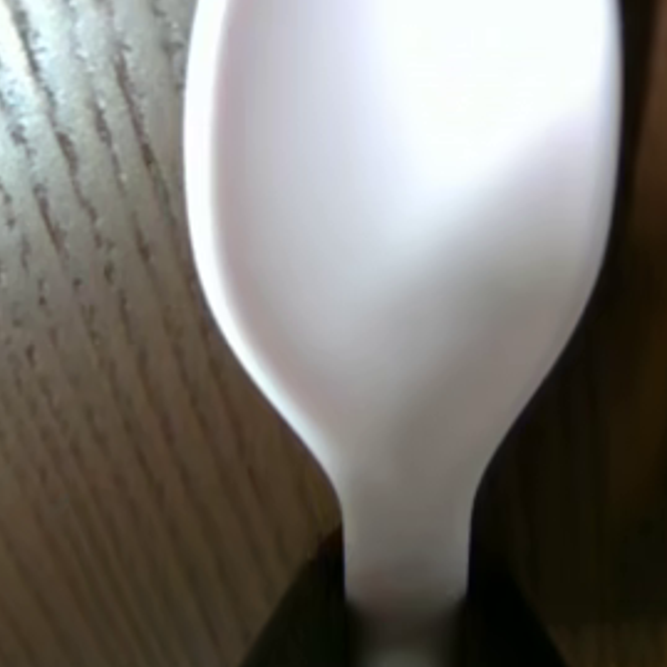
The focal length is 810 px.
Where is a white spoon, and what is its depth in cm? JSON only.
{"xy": [400, 142], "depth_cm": 6.6}
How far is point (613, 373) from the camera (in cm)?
7.9
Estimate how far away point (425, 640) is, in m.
0.088
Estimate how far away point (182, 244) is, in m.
0.075
